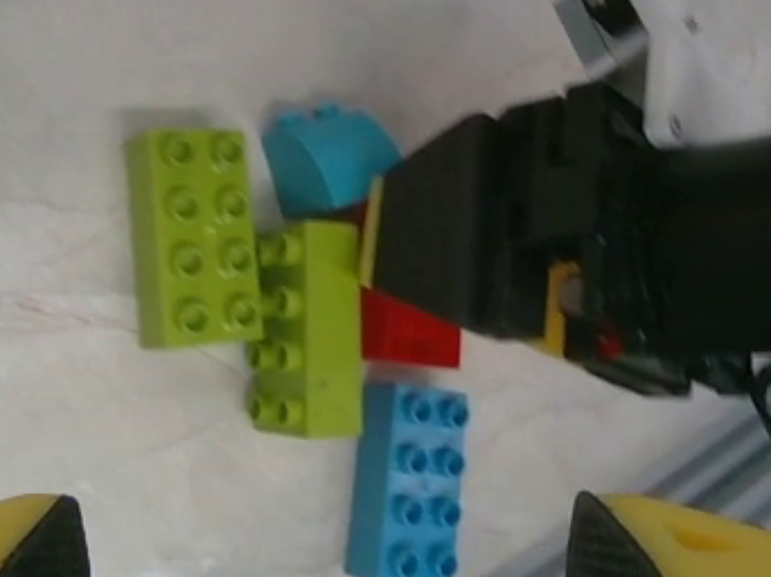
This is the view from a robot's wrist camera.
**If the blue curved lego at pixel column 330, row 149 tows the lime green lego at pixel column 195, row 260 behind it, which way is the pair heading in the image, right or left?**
right

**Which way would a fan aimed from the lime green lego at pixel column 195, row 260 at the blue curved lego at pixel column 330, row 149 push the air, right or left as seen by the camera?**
right

